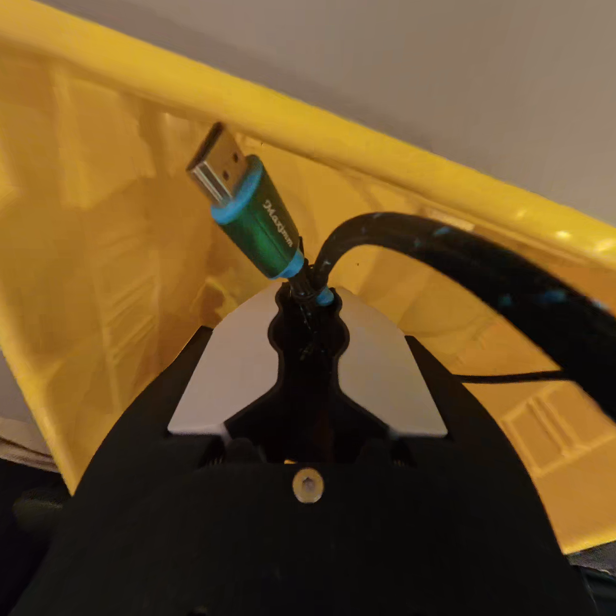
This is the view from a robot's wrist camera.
Q: How far do you reckon the plug at x=246, y=206 is from the yellow bin at x=100, y=266?
A: About 2.4 in
Q: which is deeper the spot at pixel x=215, y=110 or the plug at x=246, y=206
A: The plug at x=246, y=206
Q: Need to know the nearer one: the yellow bin at x=100, y=266 or the spot at pixel x=478, y=559.
A: The spot at pixel x=478, y=559
Q: Estimate the distance that separates the spot at pixel x=204, y=432 and the spot at pixel x=317, y=7.
A: About 6.0 in
